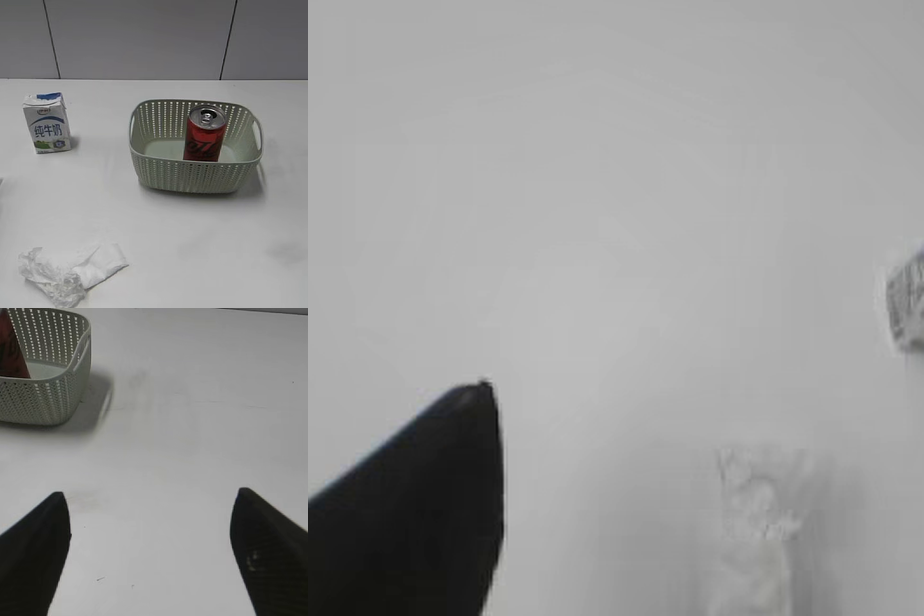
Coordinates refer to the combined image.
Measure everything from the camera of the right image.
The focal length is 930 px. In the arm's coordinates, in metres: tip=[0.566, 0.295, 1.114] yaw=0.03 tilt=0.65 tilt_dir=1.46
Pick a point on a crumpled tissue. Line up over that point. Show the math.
Crumpled tissue: pixel (759, 579)
Spot straight below the gripper: (648, 462)
Gap right in the image ≈ 0.050 m
Gap up in the image ≈ -0.050 m
Image right, in the arm's axes = (cos(yaw), sin(yaw)) = (cos(0.03), sin(0.03)) = (1.000, 0.030)
Image up, in the arm's axes = (-sin(yaw), cos(yaw)) = (-0.030, 1.000)
Move = gap right × image right + gap up × image up = 0.050 × (1.000, 0.030) + (-0.050) × (-0.030, 1.000) = (0.052, -0.049) m
New position = tip + move = (0.566, 0.295) + (0.052, -0.049) = (0.618, 0.246) m
Distance to move = √(0.052² + (-0.049)²) = 0.071 m
Already lined up (within 0.02 m)? 0.071 ≥ 0.02, so no
